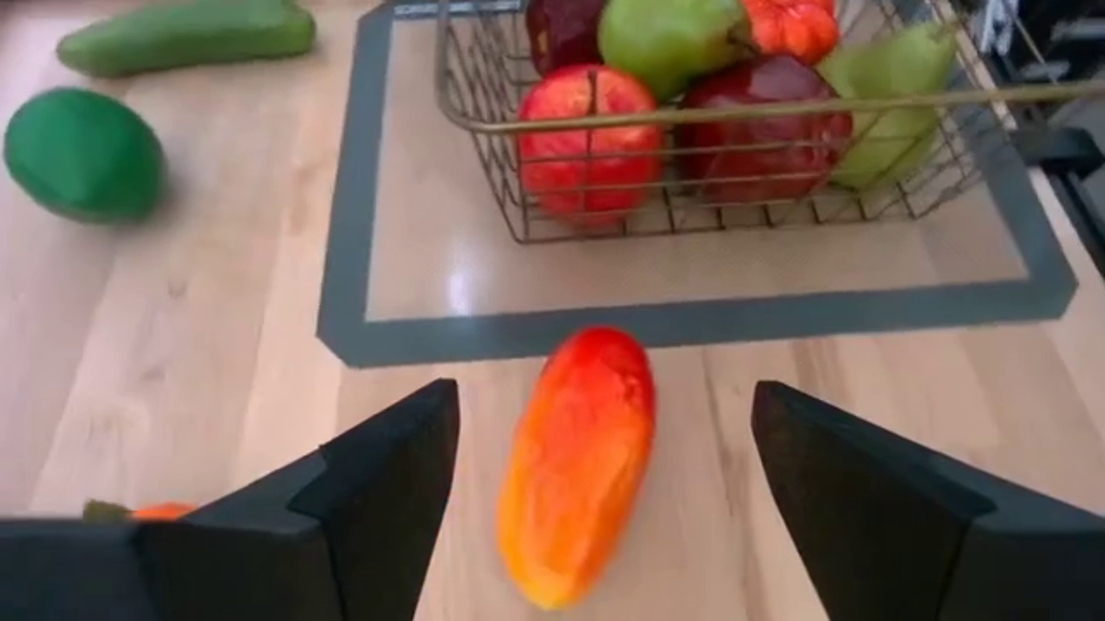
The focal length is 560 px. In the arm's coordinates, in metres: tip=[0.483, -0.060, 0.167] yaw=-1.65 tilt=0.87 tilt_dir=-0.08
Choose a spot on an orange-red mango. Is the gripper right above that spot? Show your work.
Orange-red mango: at (574, 464)
Going straight down, the gripper lands at: (585, 517)
Error right in the image ≈ -0.003 m
Error up in the image ≈ 0.018 m
Image right, in the arm's axes = (cos(yaw), sin(yaw)) = (cos(-1.65), sin(-1.65)) = (-0.079, -0.997)
Image up, in the arm's axes = (-sin(yaw), cos(yaw)) = (0.997, -0.079)
Move = error right × image right + error up × image up = -0.003 × (-0.079, -0.997) + 0.018 × (0.997, -0.079) = (0.018, 0.002) m
Goal = tip + move = (0.483, -0.060) + (0.018, 0.002) = (0.501, -0.058) m
Length of the move = √(0.018² + 0.002²) = 0.018 m
Lined up (within 0.02 m)? 0.018 < 0.02, so yes
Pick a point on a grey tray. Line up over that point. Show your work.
Grey tray: at (354, 259)
Going straight down, the gripper lands at: (585, 517)
Error right in the image ≈ -0.126 m
Error up in the image ≈ 0.148 m
Image right, in the arm's axes = (cos(yaw), sin(yaw)) = (cos(-1.65), sin(-1.65)) = (-0.079, -0.997)
Image up, in the arm's axes = (-sin(yaw), cos(yaw)) = (0.997, -0.079)
Move = error right × image right + error up × image up = -0.126 × (-0.079, -0.997) + 0.148 × (0.997, -0.079) = (0.158, 0.114) m
Goal = tip + move = (0.483, -0.060) + (0.158, 0.114) = (0.641, 0.054) m
Length of the move = √(0.158² + 0.114²) = 0.195 m
Lined up to begin with (within 0.02 m)? 0.195 ≥ 0.02, so no
